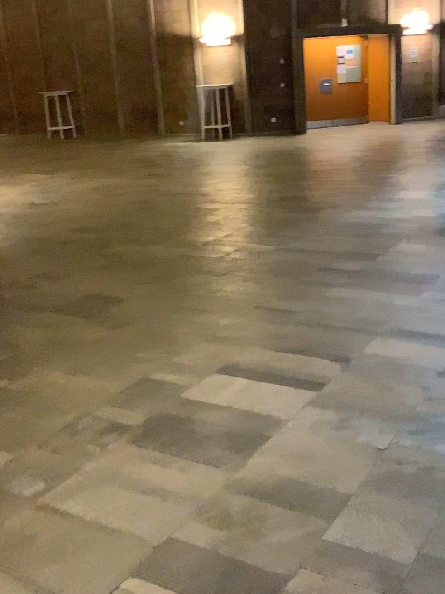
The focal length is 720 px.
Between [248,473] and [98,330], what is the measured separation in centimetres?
189

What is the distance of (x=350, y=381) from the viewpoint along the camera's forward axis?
351 centimetres

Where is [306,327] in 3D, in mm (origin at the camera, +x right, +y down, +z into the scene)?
(493, 177, 4267)

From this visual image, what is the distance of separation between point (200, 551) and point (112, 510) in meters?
0.41

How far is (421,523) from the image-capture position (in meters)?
2.41

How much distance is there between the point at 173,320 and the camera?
178 inches

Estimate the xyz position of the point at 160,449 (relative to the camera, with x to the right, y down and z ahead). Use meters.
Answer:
(-0.25, 0.62, 3.02)

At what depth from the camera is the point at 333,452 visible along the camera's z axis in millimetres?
2894

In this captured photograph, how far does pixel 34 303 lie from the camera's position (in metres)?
4.95

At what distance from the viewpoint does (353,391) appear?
341 centimetres

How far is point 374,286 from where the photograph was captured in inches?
192

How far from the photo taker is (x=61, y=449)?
10.1 ft

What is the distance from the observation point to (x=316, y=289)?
4892mm

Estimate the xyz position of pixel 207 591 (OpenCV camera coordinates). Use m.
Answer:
(-0.04, 0.87, 2.19)
